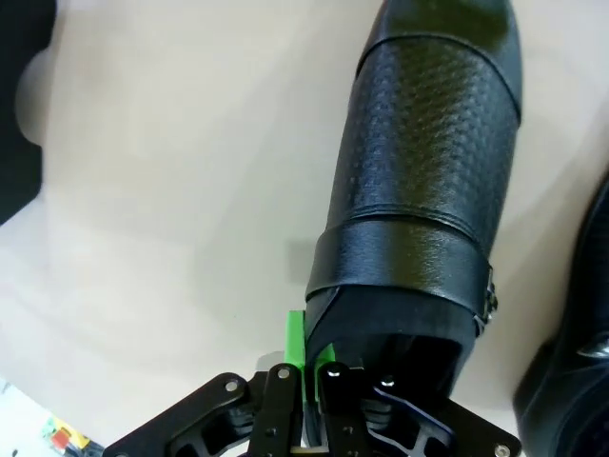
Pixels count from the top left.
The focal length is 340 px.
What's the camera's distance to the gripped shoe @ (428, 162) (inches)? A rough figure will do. 4 in or so.
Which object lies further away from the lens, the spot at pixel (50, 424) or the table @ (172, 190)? The spot at pixel (50, 424) is farther.
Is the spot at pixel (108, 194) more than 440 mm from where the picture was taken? no
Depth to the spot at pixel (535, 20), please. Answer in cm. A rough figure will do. The camera is 13 cm from the spot at pixel (535, 20).
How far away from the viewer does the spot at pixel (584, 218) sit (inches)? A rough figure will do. I'd estimate 6 in.
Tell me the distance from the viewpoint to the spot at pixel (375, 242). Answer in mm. Approximately 99 mm.
